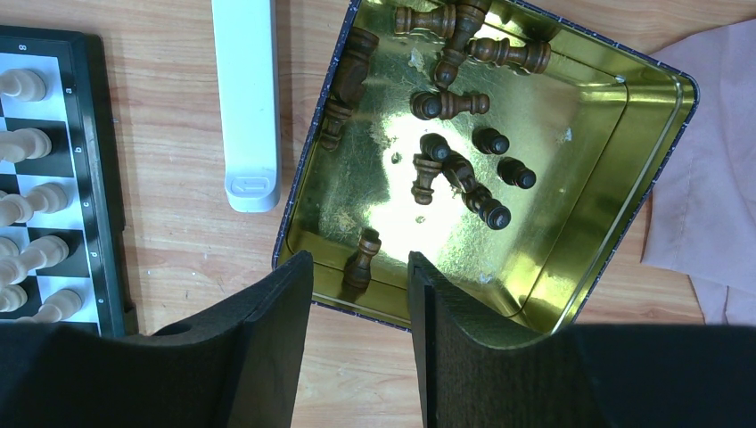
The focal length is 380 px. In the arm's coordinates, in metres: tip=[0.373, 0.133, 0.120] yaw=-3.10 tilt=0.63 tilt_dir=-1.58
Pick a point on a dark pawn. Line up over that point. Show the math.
Dark pawn: at (515, 174)
Where the gripper would land: (359, 206)
Offset right in the image ≈ 0.089 m
Offset up in the image ≈ 0.023 m
Image right, in the arm's axes = (cos(yaw), sin(yaw)) = (cos(-3.10), sin(-3.10)) = (-0.999, -0.042)
Image up, in the arm's axes = (-sin(yaw), cos(yaw)) = (0.042, -0.999)
Move = offset right × image right + offset up × image up = 0.089 × (-0.999, -0.042) + 0.023 × (0.042, -0.999) = (-0.088, -0.027) m
New position = tip + move = (0.373, 0.133) + (-0.088, -0.027) = (0.285, 0.106) m
Distance to move = √((-0.088)² + (-0.027)²) = 0.092 m
Lined up to begin with (within 0.02 m)? 0.092 ≥ 0.02, so no
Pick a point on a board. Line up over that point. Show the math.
Board: at (61, 53)
Where the gripper would land: (359, 206)
Offset right in the image ≈ -0.154 m
Offset up in the image ≈ 0.086 m
Image right, in the arm's axes = (cos(yaw), sin(yaw)) = (cos(-3.10), sin(-3.10)) = (-0.999, -0.042)
Image up, in the arm's axes = (-sin(yaw), cos(yaw)) = (0.042, -0.999)
Move = offset right × image right + offset up × image up = -0.154 × (-0.999, -0.042) + 0.086 × (0.042, -0.999) = (0.157, -0.079) m
New position = tip + move = (0.373, 0.133) + (0.157, -0.079) = (0.530, 0.054) m
Distance to move = √(0.157² + (-0.079)²) = 0.176 m
Lined up to begin with (within 0.02 m)? 0.176 ≥ 0.02, so no
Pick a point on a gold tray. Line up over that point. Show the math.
Gold tray: at (591, 118)
Where the gripper would land: (359, 206)
Offset right in the image ≈ 0.140 m
Offset up in the image ≈ 0.055 m
Image right, in the arm's axes = (cos(yaw), sin(yaw)) = (cos(-3.10), sin(-3.10)) = (-0.999, -0.042)
Image up, in the arm's axes = (-sin(yaw), cos(yaw)) = (0.042, -0.999)
Move = offset right × image right + offset up × image up = 0.140 × (-0.999, -0.042) + 0.055 × (0.042, -0.999) = (-0.138, -0.061) m
New position = tip + move = (0.373, 0.133) + (-0.138, -0.061) = (0.235, 0.072) m
Distance to move = √((-0.138)² + (-0.061)²) = 0.151 m
Lined up to begin with (within 0.02 m)? 0.151 ≥ 0.02, so no
